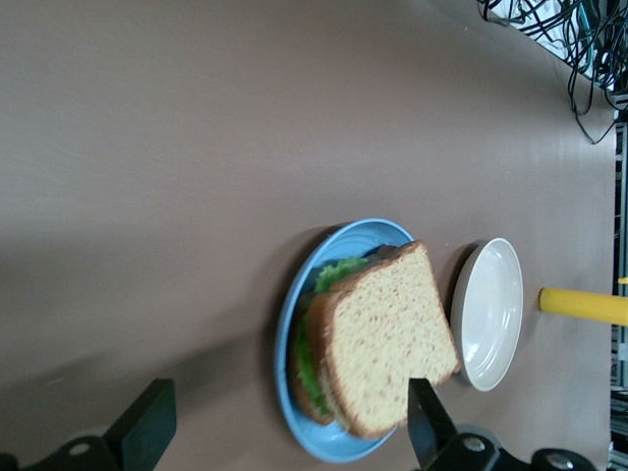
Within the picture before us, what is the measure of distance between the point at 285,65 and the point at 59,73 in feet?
0.492

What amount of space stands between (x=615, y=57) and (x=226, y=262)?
1.276 metres

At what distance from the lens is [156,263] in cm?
22.8

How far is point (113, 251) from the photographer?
0.212 meters

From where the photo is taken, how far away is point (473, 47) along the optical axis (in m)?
0.506

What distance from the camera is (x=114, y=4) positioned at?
0.209 meters

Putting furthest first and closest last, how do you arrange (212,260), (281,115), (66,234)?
(281,115) > (212,260) > (66,234)

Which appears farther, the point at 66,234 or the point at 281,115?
the point at 281,115

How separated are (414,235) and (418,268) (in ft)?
0.325

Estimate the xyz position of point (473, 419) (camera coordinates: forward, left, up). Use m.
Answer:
(0.539, -0.221, -0.255)

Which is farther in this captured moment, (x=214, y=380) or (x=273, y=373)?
(x=273, y=373)

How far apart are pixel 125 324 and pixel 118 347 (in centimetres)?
1.3

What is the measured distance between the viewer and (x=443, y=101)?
1.493 ft

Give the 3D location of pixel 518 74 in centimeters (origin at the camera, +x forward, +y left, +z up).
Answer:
(62.2, -32.6, 25.7)

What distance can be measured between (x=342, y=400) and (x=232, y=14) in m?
0.261

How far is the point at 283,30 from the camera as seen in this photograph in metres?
0.289

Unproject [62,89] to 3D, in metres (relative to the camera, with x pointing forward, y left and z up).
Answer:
(0.194, 0.124, 0.072)

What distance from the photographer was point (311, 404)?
0.279 m

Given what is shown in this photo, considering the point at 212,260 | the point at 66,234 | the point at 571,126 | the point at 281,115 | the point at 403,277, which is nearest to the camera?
the point at 66,234

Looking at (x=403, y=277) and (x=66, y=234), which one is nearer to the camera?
(x=66, y=234)

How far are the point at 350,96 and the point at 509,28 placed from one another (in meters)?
0.410

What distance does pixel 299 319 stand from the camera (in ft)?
0.913

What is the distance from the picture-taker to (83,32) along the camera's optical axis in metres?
0.200
